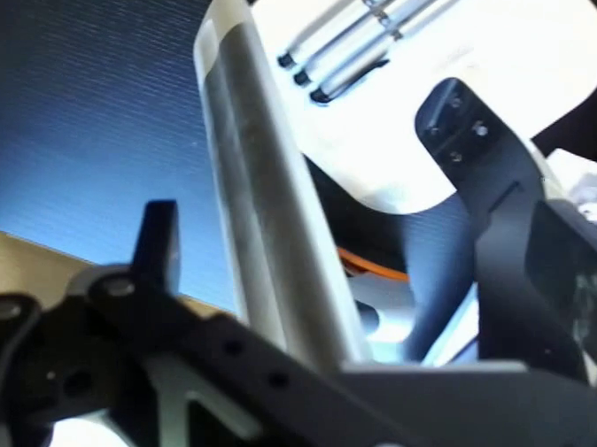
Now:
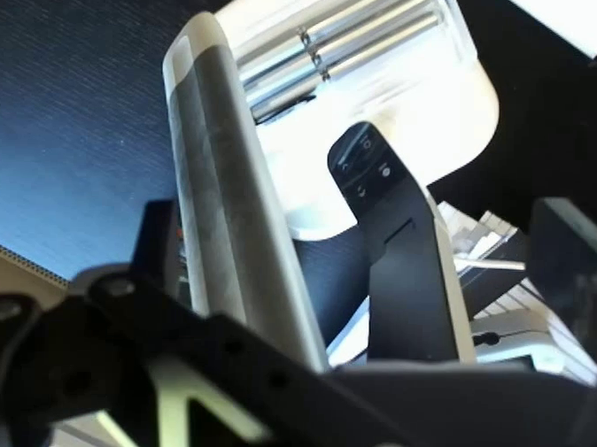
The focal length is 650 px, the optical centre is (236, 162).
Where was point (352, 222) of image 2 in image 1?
[450, 191]
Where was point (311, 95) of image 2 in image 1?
[384, 59]
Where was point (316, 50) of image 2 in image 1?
[383, 10]
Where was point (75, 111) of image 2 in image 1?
[143, 121]
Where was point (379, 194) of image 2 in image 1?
[477, 157]
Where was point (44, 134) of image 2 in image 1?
[118, 150]
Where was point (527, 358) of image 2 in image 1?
out of view
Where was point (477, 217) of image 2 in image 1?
out of view
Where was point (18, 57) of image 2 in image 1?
[76, 78]
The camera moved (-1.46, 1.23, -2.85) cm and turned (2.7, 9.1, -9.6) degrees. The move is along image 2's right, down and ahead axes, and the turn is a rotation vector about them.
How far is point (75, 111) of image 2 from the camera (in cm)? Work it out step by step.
Match in image 1: (143, 121)
Lens distortion: small
Without the rotation = (143, 121) rotated by (-2.7, -9.1, 9.6) degrees = (41, 126)
Parallax in x = 41 - 75 = -34 px
Pixels from centre = 41 - 236 = -195 px
Depth = (focal length × move right - pixels from centre × move ahead) / parallax = (650 × (-1.46) - (-195) × (-2.85)) / (-34) = (-949 - 555.75) / (-34) = -1504.75 / (-34) = 44.3 cm
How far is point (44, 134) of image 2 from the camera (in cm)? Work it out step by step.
Match in image 1: (118, 150)
Lens distortion: small
Without the rotation = (118, 150) rotated by (-2.7, -9.1, 9.6) degrees = (9, 151)
Parallax in x = 9 - 44 = -35 px
Pixels from centre = 9 - 236 = -227 px
Depth = (focal length × move right - pixels from centre × move ahead) / parallax = (650 × (-1.46) - (-227) × (-2.85)) / (-35) = (-949 - 646.95) / (-35) = -1595.95 / (-35) = 45.6 cm
